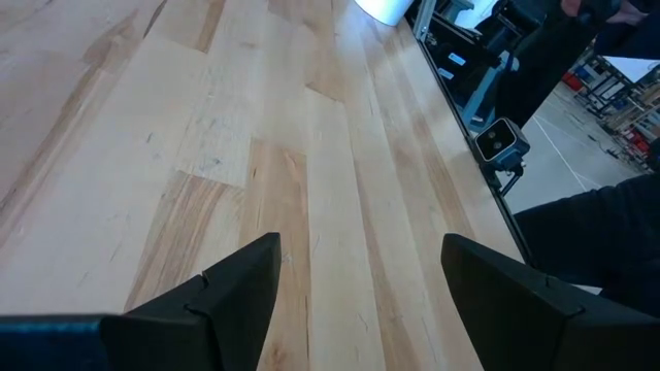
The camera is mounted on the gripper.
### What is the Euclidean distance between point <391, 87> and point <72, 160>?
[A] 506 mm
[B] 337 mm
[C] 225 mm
B

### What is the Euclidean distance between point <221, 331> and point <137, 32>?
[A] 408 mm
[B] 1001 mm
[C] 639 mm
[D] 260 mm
D

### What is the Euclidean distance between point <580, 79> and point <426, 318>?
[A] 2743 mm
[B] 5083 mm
B

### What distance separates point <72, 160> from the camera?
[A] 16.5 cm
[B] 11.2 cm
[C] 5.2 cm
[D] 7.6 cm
A

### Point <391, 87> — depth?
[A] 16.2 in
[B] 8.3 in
A

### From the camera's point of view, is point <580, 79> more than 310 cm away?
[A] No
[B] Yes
B

